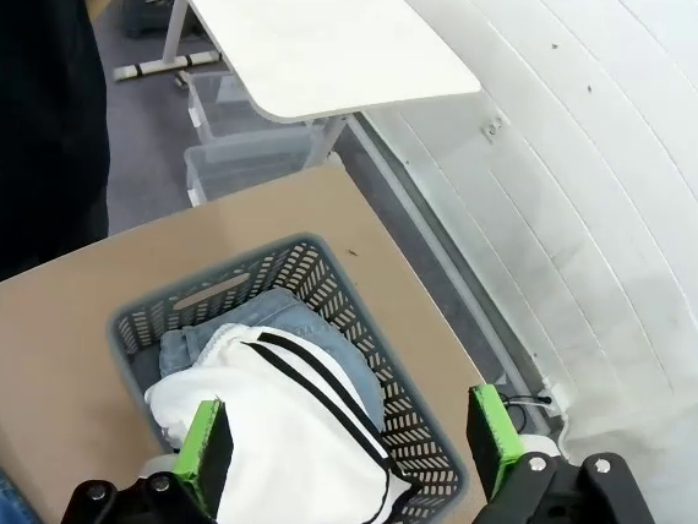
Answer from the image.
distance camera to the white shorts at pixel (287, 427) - 30.8 cm.
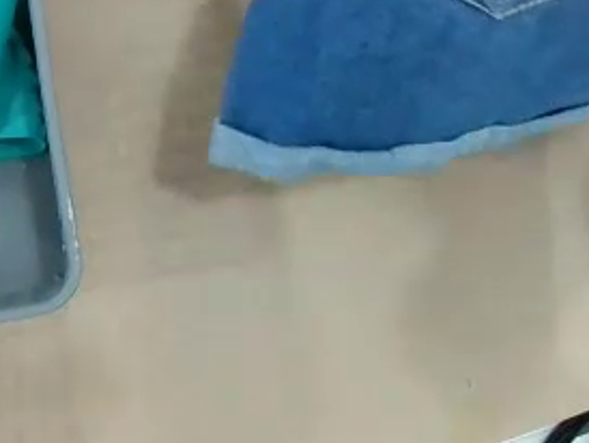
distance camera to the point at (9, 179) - 47.4 cm.
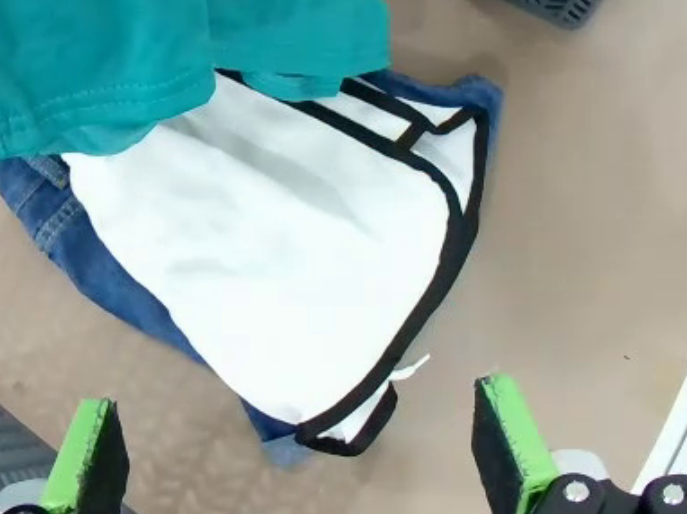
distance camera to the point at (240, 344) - 36.0 cm.
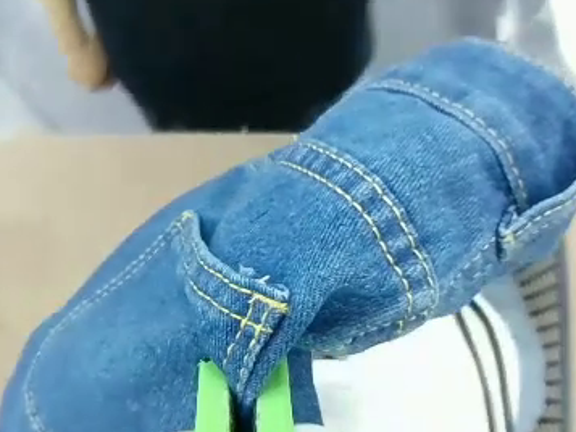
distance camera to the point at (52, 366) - 20.8 cm.
